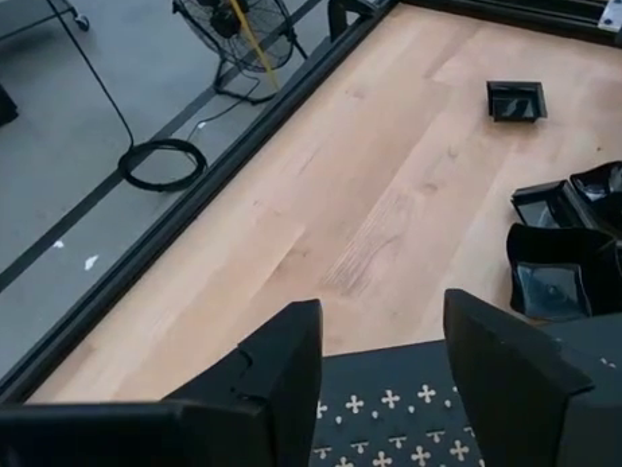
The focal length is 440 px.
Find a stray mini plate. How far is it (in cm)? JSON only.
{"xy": [517, 104], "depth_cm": 50.1}
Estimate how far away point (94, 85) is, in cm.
221.8
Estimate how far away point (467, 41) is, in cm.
60.1
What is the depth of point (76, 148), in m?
1.940
